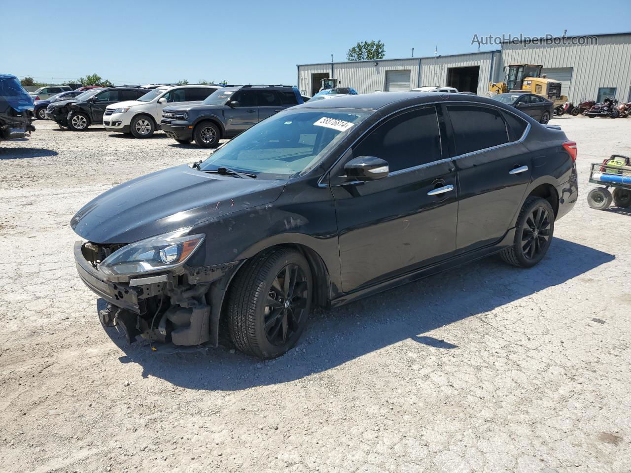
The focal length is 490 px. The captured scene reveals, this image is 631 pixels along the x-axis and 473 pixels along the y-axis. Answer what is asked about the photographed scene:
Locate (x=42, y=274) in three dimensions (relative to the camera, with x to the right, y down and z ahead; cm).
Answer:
(-266, 37, 481)

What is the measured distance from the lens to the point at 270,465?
2.47 m

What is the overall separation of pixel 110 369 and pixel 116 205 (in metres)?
1.14

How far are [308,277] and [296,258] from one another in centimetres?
23

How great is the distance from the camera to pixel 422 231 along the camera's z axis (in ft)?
13.1

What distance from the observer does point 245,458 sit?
2512mm

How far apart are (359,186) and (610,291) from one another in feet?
9.17

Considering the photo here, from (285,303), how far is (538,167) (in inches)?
122

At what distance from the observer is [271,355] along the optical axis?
334 centimetres

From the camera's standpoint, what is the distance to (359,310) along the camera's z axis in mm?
4199

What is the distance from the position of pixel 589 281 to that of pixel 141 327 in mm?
4204

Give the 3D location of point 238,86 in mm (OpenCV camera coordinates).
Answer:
(-2482, -4813, 15891)

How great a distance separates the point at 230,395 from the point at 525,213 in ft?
11.2

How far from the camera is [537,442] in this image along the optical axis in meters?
2.63

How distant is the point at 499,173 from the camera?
14.9ft

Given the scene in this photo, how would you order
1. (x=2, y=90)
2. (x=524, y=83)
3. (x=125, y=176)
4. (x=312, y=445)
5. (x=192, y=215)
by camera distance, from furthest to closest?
(x=524, y=83) → (x=2, y=90) → (x=125, y=176) → (x=192, y=215) → (x=312, y=445)

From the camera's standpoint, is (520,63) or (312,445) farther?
(520,63)

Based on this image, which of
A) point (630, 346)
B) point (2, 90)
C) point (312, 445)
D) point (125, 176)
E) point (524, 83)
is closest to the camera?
point (312, 445)

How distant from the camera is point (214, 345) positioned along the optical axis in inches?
124

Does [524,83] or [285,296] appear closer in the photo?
[285,296]

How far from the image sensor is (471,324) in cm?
396

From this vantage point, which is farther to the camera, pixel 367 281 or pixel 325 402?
pixel 367 281

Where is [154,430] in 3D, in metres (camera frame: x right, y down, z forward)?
(-0.88, 1.07, 2.71)
